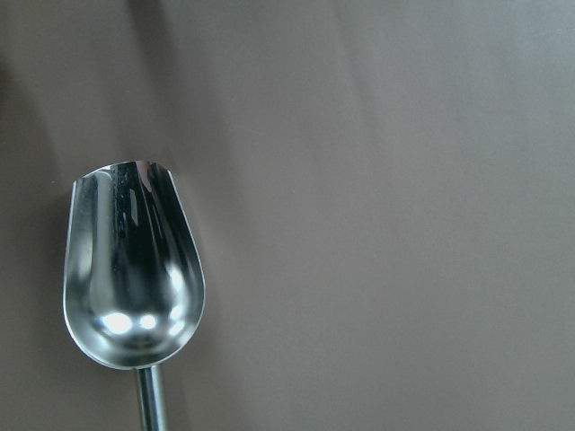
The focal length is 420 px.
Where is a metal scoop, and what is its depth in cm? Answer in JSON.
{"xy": [135, 287], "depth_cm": 30.8}
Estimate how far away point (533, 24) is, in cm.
33.8
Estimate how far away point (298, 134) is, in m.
0.33
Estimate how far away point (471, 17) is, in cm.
33.4
